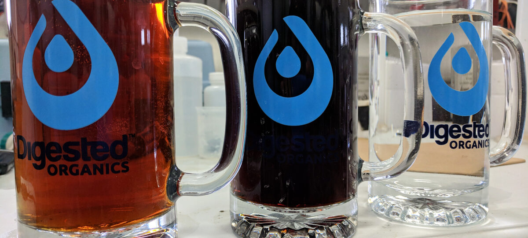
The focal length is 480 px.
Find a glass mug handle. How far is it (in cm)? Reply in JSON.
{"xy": [410, 97], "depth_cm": 31.6}
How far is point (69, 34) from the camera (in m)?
0.252
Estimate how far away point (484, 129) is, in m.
0.345
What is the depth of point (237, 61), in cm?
27.9
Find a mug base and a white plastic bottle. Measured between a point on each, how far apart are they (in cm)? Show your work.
Mug base: at (427, 210), depth: about 33.4 cm
White plastic bottle: at (186, 98), depth: about 61.9 cm
Difference across the image: about 23.0 cm
Depth difference = 61.9 - 33.4 = 28.5 cm
Distance = sqrt(difference across the image^2 + depth difference^2) = sqrt(23.0^2 + 28.5^2) = 36.6 cm
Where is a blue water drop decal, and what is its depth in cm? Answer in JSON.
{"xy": [58, 54], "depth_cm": 25.3}
